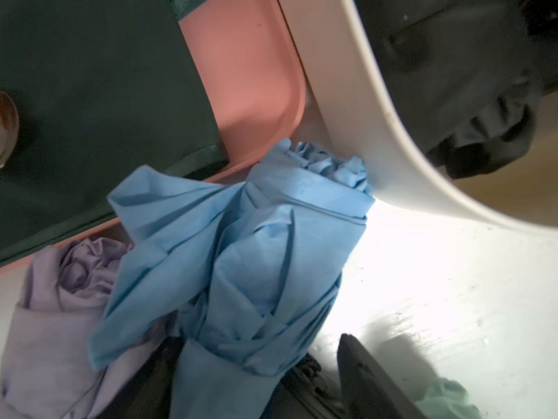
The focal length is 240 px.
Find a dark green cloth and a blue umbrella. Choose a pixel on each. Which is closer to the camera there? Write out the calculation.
Dark green cloth: pixel (93, 64), depth ~ 13.1 cm
Blue umbrella: pixel (238, 256), depth ~ 7.6 cm
Comparison: 7.6 < 13.1
Answer: blue umbrella
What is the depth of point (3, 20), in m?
0.134
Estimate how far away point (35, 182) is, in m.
0.136
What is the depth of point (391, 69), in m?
0.079
